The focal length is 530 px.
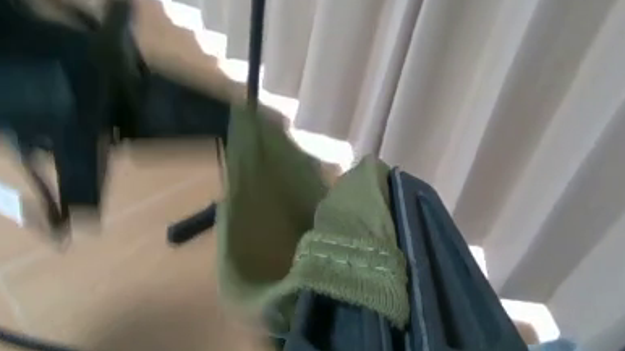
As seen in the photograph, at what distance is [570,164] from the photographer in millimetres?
846

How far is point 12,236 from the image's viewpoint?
1.021m

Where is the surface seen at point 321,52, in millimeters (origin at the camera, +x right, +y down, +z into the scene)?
(21, -247, 1086)

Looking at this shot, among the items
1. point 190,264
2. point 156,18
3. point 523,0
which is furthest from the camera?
point 156,18

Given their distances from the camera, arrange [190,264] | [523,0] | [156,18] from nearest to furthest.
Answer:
[523,0]
[190,264]
[156,18]

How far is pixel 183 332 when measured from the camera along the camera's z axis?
0.922 meters

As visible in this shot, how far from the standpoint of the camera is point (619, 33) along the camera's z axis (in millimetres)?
698

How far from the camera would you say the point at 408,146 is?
1070 mm

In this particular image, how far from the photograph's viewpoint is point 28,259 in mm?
989

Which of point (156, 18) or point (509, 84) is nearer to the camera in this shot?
point (509, 84)

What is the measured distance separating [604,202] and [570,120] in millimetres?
148

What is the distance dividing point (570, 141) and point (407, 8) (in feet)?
1.140

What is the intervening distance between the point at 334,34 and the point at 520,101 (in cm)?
38.7

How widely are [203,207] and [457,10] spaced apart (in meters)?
0.614

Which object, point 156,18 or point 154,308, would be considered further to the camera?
point 156,18

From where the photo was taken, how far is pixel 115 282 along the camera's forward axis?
0.973 meters

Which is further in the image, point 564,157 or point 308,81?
point 308,81

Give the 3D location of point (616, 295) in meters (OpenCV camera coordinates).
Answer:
(0.544, 0.214, 0.901)

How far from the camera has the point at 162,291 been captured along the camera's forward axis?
0.967m

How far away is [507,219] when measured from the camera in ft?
3.294

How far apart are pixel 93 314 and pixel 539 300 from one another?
2.788ft

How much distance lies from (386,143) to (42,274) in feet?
2.287

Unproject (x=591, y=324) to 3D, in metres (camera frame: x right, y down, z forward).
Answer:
(0.535, 0.285, 0.964)
